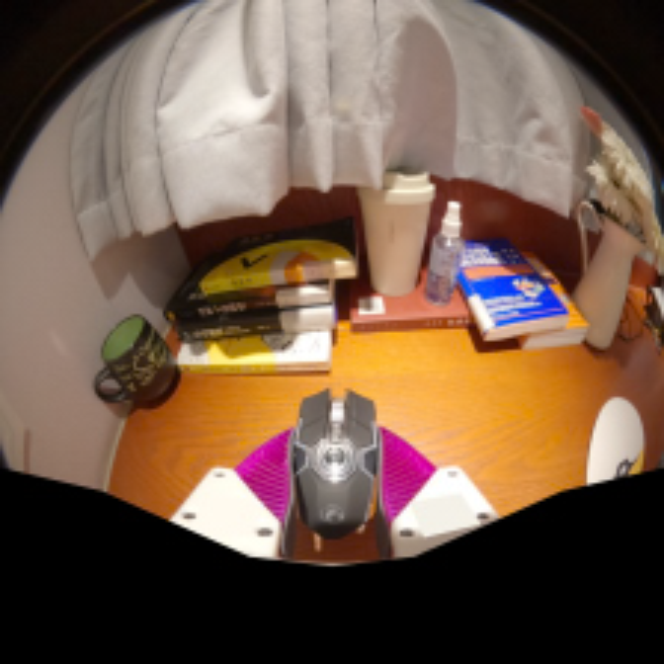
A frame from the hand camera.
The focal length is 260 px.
range to the surface at (383, 244) (cm): 29.5
the surface at (425, 315) depth from viewpoint (cm): 31.6
lens-to-surface at (372, 360) distance (cm): 30.6
lens-to-surface at (407, 167) distance (cm): 26.0
distance from camera to the surface at (274, 265) (cm): 30.9
dist the surface at (274, 265) to the surface at (383, 244) (cm): 13.6
